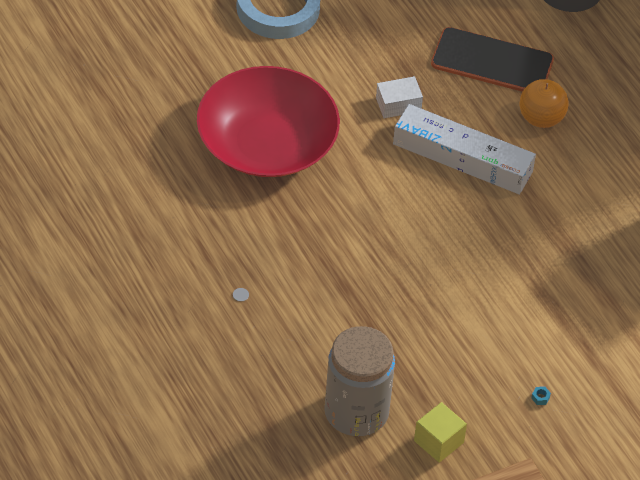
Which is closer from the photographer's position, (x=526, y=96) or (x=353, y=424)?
(x=353, y=424)

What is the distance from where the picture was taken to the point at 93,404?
10.713ft

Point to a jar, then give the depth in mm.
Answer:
[359,381], 3166 mm

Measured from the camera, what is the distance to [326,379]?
130.00 inches

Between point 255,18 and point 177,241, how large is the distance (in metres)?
0.359

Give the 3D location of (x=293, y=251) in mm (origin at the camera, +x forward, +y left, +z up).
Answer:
(3416, 32, -14)

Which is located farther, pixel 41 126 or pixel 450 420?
pixel 41 126

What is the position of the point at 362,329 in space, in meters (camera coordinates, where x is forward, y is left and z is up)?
(3.195, -0.048, -0.102)

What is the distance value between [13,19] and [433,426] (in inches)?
32.70

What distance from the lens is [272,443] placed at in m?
3.244

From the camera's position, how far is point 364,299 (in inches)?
132.92

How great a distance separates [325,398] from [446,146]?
1.338 ft

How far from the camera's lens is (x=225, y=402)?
10.746ft

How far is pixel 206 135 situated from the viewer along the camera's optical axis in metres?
3.483

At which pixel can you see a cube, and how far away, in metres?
(440, 432), 3.214 metres

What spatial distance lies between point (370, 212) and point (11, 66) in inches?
19.91

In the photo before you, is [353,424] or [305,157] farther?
[305,157]

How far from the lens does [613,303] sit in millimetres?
3390

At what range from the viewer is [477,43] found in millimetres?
3626
